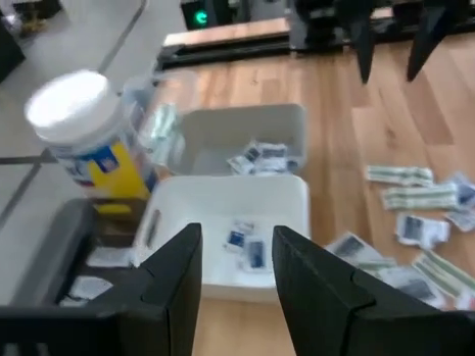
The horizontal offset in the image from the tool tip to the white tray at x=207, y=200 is 1.9 centimetres to the left.
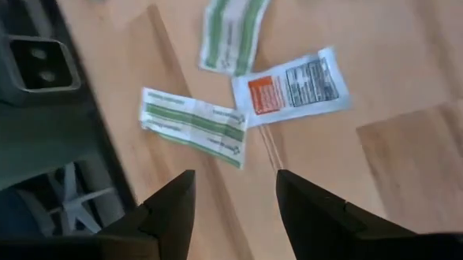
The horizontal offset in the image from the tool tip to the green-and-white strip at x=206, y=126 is 1.7 centimetres to the left.
